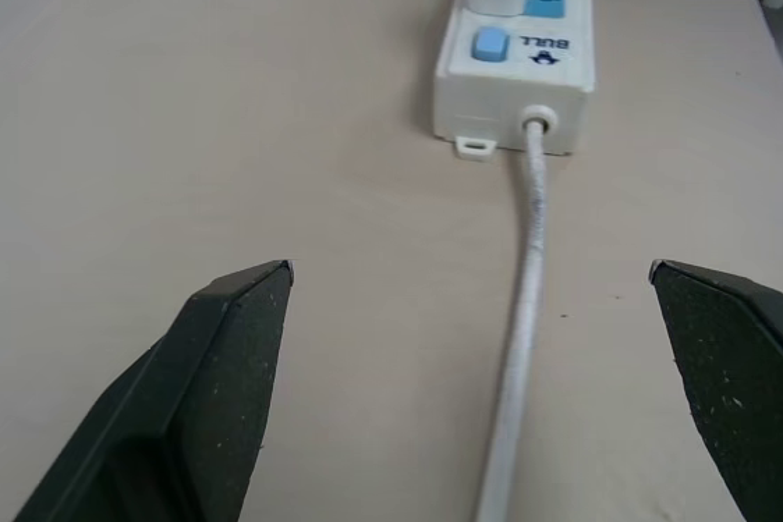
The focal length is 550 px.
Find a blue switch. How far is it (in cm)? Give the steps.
Position in the image: (491, 42)
Edge pixels: (474, 42), (507, 47)
Size in the image = sqrt((507 - 474)^2 + (47 - 42)^2) = 33 px
Real size ≈ 1.2 cm
Depth = focal length * real size / size in the image = 550 * 1.2 / 33 = 20.0 cm
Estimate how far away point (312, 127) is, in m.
0.214
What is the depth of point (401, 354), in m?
0.156
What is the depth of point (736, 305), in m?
0.076
